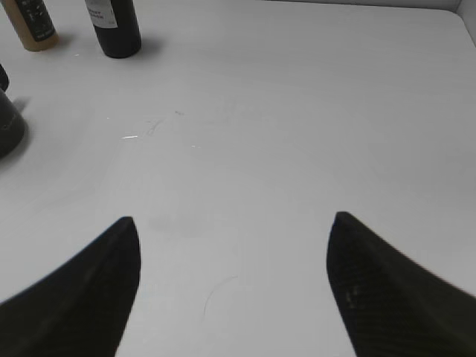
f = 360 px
- range to the black mug @ column 12, row 124: 40.9 centimeters
- the black mug @ column 12, row 124 left/right of gripper: left
